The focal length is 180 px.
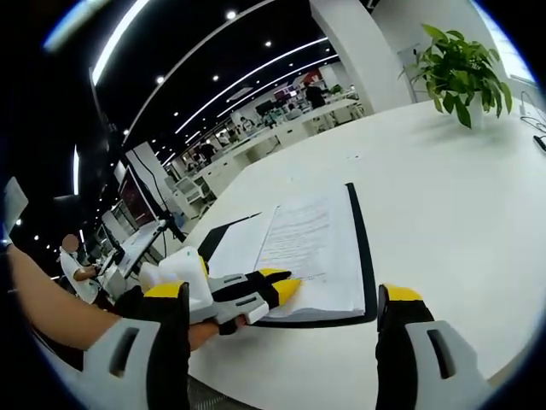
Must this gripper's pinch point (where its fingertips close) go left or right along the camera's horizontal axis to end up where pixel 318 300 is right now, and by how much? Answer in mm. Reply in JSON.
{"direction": "right", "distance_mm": 44}

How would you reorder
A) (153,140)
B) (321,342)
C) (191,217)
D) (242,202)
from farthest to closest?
(153,140) → (191,217) → (242,202) → (321,342)

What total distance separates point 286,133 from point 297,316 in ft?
7.88

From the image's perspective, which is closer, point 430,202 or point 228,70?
point 430,202

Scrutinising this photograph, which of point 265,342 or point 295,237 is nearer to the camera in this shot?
point 265,342

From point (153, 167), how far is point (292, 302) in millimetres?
5272

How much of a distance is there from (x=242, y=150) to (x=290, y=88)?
3106 mm

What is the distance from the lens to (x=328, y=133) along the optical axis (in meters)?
0.94

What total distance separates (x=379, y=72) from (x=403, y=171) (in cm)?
259.9

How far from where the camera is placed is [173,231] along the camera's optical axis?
0.72 meters

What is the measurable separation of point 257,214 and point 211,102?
5621mm

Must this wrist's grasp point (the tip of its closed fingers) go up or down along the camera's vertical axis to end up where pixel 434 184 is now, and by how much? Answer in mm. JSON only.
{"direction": "up", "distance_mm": 109}

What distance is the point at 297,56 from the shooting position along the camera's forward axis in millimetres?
4547

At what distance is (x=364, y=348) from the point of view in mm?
133

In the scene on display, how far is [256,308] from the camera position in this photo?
7.37 inches

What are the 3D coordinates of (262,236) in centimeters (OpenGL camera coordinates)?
(-3.9, -5.9, -40.1)

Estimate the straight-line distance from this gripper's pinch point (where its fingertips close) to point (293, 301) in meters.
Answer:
0.11

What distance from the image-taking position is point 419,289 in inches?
5.84

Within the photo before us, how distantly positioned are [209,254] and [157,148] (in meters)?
6.18

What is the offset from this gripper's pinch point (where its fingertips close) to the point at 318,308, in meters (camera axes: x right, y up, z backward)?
(0.043, -0.058, -0.066)

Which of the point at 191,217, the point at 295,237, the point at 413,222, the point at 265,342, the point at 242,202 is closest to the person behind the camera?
the point at 265,342

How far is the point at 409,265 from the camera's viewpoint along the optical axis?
0.594 feet

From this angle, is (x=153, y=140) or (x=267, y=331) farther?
(x=153, y=140)

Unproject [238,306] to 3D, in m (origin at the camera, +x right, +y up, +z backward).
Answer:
(-0.049, -0.114, -0.188)

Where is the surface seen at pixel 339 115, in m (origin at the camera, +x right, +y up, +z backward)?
(1.612, 2.523, -4.195)

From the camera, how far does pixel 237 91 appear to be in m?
5.19

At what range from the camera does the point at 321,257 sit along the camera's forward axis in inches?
10.36
